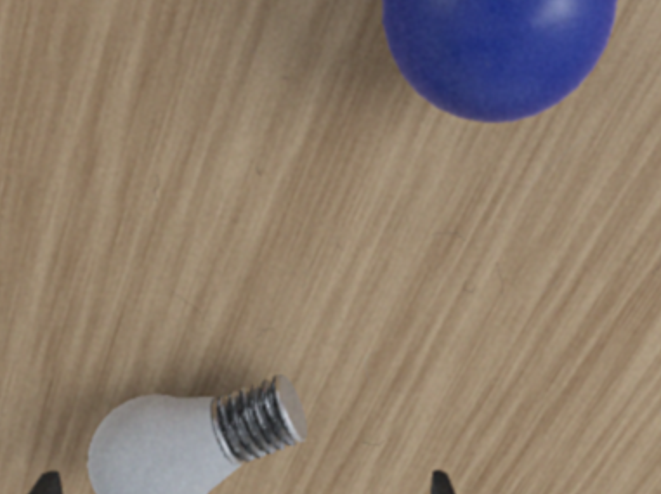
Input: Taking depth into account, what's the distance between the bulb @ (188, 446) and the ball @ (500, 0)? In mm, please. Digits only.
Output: 112
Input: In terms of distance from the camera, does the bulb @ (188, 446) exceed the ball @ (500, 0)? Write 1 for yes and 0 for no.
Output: 1
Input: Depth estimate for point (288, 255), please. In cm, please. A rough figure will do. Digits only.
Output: 18
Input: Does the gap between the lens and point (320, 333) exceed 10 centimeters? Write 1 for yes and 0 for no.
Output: 1
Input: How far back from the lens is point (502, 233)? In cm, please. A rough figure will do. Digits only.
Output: 18
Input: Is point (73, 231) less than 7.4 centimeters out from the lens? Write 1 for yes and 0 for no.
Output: 0
